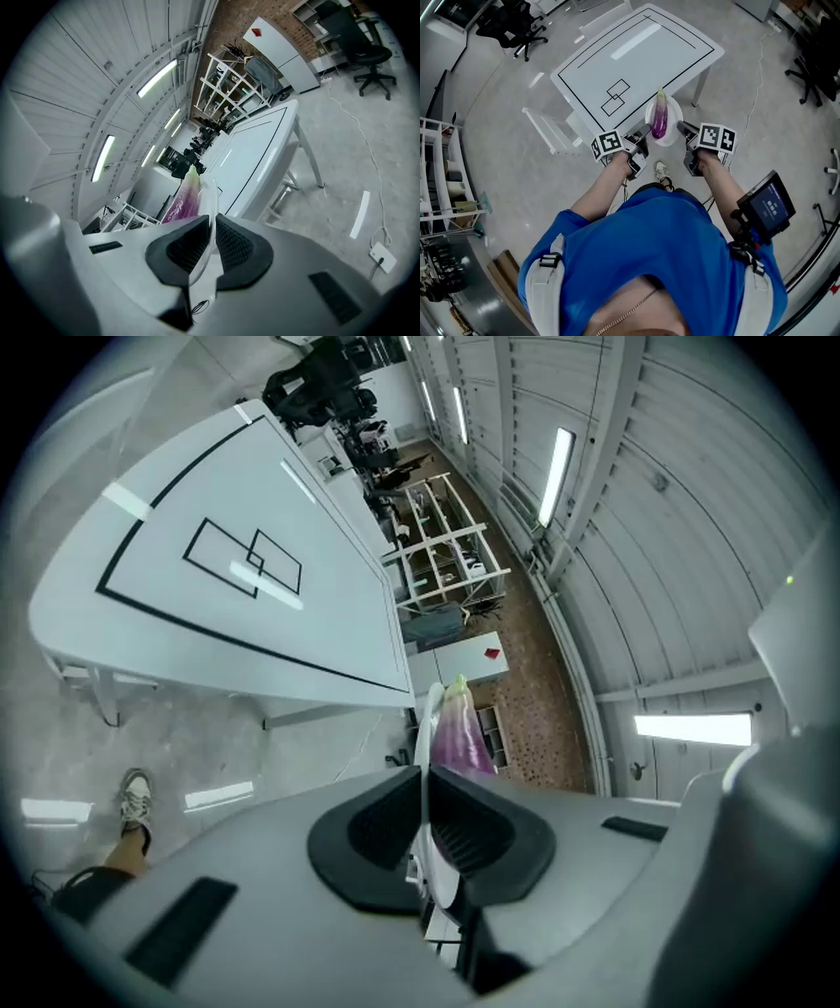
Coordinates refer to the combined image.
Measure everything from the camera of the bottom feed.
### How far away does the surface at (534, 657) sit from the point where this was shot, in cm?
281.6 cm

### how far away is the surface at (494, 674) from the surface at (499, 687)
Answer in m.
0.569 m

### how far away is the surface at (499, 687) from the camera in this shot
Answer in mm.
2845 mm

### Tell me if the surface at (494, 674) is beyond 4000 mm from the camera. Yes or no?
no

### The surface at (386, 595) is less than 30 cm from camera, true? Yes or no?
no

